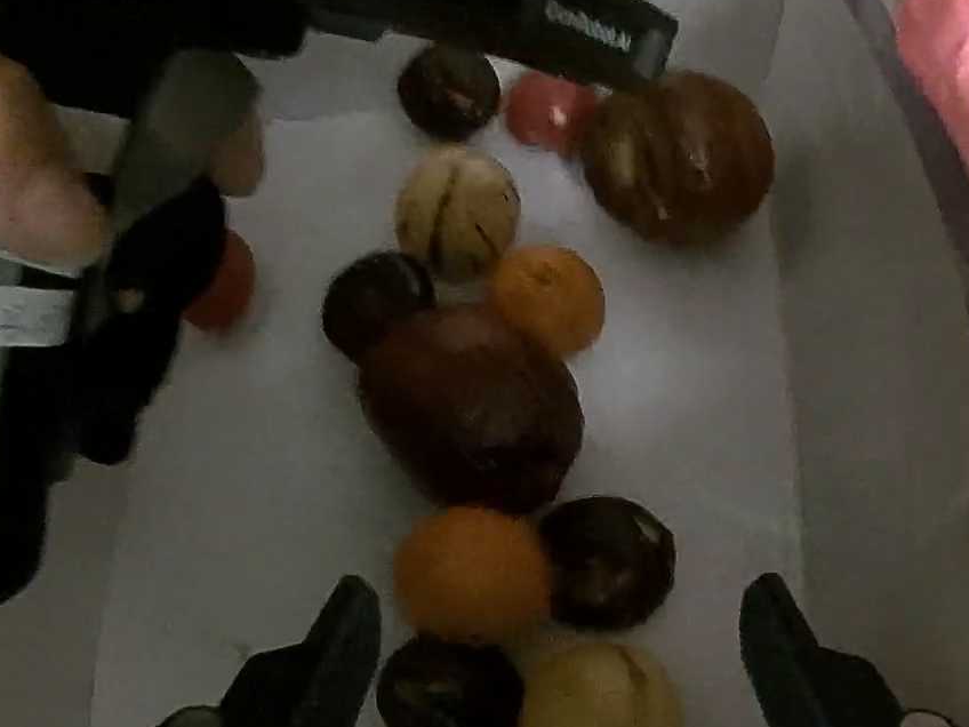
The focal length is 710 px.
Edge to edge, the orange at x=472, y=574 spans 4 centimetres.
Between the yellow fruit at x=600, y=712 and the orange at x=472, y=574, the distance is 5 centimetres.
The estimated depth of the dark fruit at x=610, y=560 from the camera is 20 centimetres.
